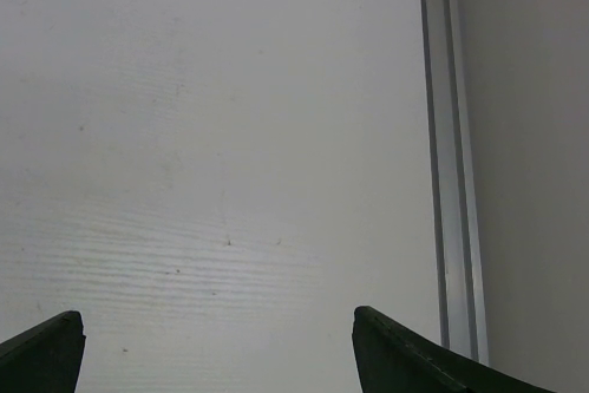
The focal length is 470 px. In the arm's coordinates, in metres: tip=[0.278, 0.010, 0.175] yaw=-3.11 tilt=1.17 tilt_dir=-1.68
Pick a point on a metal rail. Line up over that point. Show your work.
Metal rail: at (450, 149)
Where the gripper would land: (150, 354)
Gap right in the image ≈ 0.265 m
Gap up in the image ≈ 0.188 m
Image right, in the arm's axes = (cos(yaw), sin(yaw)) = (cos(-3.11), sin(-3.11)) = (-1.000, -0.032)
Image up, in the arm's axes = (-sin(yaw), cos(yaw)) = (0.032, -1.000)
Move = gap right × image right + gap up × image up = 0.265 × (-1.000, -0.032) + 0.188 × (0.032, -1.000) = (-0.259, -0.196) m
Target = tip + move = (0.278, 0.010) + (-0.259, -0.196) = (0.019, -0.186) m
Distance to move = √((-0.259)² + (-0.196)²) = 0.325 m
Lined up before moving (within 0.02 m)? 0.325 ≥ 0.02, so no
